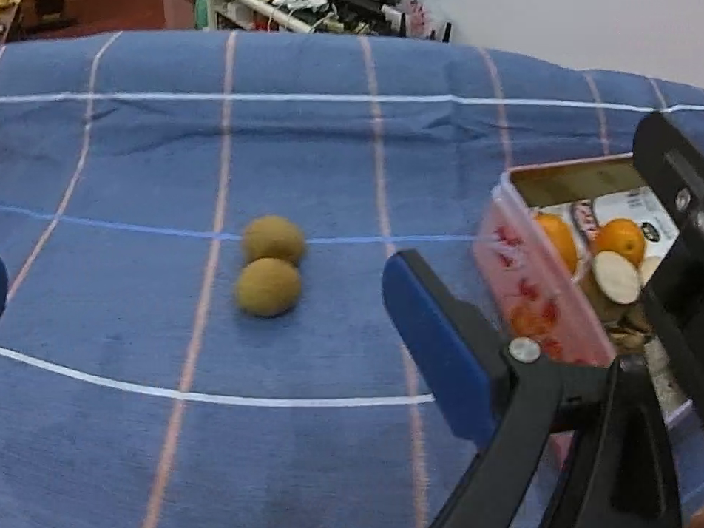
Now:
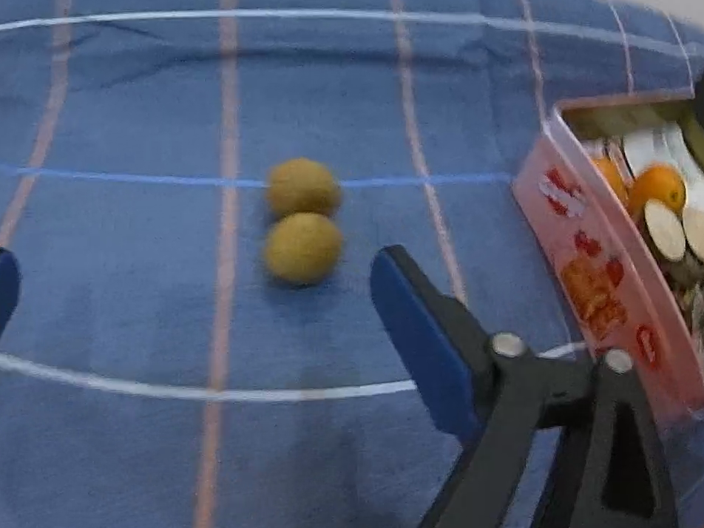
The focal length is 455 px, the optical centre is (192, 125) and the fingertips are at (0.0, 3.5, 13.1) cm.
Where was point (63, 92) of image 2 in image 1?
[85, 155]
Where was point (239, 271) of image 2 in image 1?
[214, 303]
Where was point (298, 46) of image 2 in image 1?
[285, 125]
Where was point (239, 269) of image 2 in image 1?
[215, 302]
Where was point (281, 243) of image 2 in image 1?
[247, 281]
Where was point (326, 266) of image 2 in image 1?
[286, 303]
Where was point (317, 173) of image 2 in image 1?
[284, 228]
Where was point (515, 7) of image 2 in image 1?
[486, 87]
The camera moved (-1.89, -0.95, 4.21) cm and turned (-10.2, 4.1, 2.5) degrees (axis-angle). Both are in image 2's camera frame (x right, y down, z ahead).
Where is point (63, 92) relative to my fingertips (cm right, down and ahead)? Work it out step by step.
Match in image 1: (85, 155)
Lens distortion: too large to triangulate
Depth ≈ 23.1 cm
Right of the camera ≈ -6.8 cm
Down from the camera ≈ -1.7 cm
From the fingertips = (right, down, depth) - fingertips = (-6.8, -1.7, 23.1) - (0.0, 3.5, 13.1) = (-6.8, -5.2, 10.0) cm
Between the fingers? no
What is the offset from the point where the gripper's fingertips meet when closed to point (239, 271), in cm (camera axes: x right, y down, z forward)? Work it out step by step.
Match in image 1: (214, 303)
Lens distortion: too large to triangulate
Depth ≈ 15.9 cm
Right of the camera ≈ 1.7 cm
Down from the camera ≈ 5.3 cm
From the fingertips = (right, down, depth) - fingertips = (1.7, 5.3, 15.9) - (0.0, 3.5, 13.1) = (1.7, 1.8, 2.8) cm
Between the fingers? no
